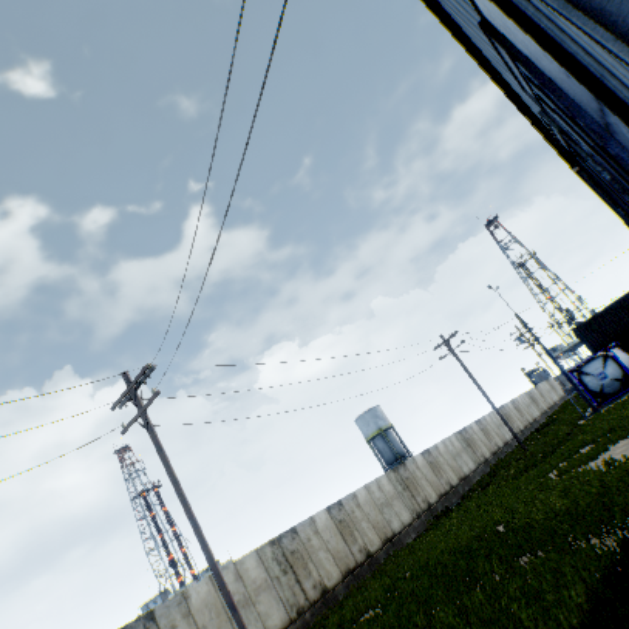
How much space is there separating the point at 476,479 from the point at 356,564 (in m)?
15.8

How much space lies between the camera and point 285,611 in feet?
59.7

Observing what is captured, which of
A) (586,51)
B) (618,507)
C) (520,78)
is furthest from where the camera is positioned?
(520,78)

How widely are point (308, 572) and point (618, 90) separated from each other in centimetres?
1936

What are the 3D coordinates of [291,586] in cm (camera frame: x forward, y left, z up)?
(1907, 92, -1075)

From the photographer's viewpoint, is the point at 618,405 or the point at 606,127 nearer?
the point at 606,127

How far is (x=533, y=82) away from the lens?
1376cm

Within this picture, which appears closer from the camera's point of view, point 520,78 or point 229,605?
point 229,605

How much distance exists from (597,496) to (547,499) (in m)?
2.23

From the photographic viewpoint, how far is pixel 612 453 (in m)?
17.6

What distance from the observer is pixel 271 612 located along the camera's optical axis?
17.8 m

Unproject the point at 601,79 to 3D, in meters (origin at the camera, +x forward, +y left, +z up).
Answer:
(7.88, -4.45, 3.62)

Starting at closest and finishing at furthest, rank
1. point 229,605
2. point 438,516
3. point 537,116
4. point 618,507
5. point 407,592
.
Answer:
1. point 618,507
2. point 229,605
3. point 407,592
4. point 537,116
5. point 438,516

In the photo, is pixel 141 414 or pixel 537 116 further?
pixel 537 116

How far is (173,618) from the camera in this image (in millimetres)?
15409

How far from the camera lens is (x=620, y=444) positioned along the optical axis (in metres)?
18.4

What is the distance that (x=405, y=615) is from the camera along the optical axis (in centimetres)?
1180

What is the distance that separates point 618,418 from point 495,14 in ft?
59.9

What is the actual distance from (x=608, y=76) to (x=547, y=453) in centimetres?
2246

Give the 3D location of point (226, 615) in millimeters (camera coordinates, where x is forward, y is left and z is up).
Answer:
(16602, 3041, -10412)

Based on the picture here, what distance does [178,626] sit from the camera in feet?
50.4

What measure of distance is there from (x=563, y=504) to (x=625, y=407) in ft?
43.0

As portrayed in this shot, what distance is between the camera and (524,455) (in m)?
32.4
